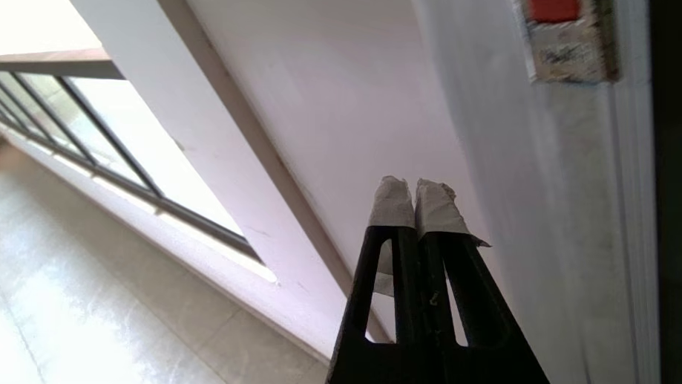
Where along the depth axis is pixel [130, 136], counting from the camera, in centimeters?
187.6cm, roughly.

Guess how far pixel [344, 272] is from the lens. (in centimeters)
It's 103.1cm away.

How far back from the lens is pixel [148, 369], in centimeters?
About 218.5cm from the camera.

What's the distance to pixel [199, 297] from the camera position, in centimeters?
242.3cm.

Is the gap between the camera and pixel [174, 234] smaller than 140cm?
nope

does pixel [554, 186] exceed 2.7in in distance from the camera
yep

